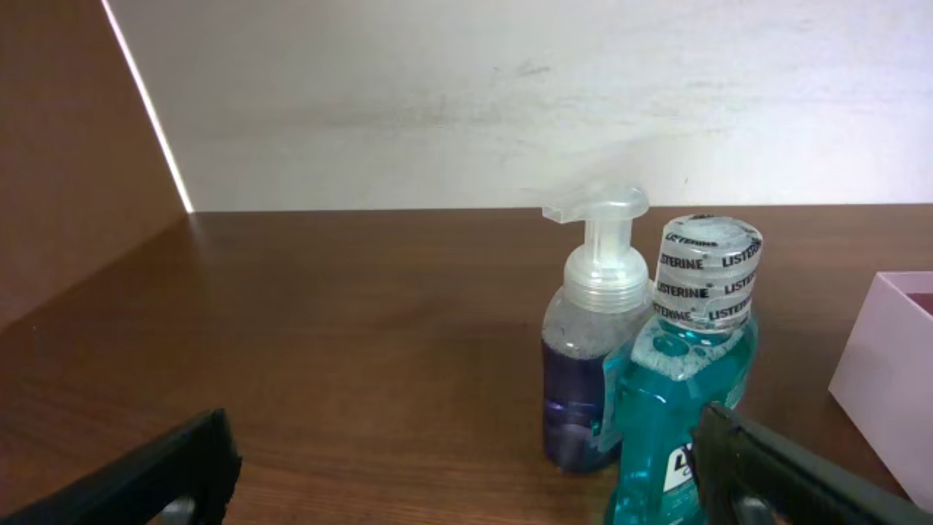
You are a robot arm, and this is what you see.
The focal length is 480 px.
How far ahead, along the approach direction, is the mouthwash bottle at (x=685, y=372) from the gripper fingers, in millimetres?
58 mm
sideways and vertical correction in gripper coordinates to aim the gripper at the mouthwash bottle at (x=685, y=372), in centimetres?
right: 7.5 cm / down: 3.2 cm
